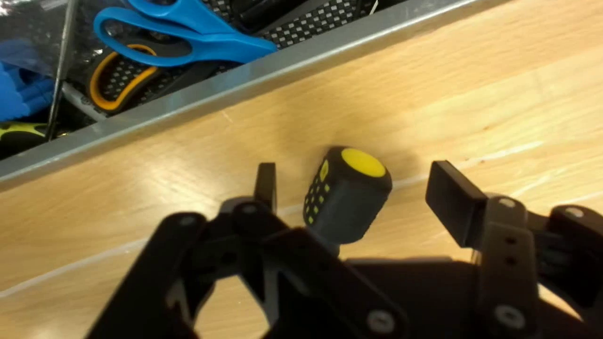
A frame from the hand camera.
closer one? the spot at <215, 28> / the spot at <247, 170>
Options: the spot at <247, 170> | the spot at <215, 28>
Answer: the spot at <247, 170>
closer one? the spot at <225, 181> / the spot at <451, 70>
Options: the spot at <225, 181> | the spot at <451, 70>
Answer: the spot at <451, 70>
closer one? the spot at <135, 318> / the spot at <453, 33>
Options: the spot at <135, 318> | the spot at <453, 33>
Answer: the spot at <135, 318>
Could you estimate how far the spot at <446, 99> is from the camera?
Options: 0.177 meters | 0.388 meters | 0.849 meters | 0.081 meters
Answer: 0.177 meters
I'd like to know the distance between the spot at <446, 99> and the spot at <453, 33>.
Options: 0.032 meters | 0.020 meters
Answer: 0.032 meters
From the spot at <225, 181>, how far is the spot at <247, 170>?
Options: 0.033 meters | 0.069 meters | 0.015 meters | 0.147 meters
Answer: 0.015 meters
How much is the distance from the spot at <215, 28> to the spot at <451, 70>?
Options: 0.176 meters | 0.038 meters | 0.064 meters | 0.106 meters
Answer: 0.176 meters
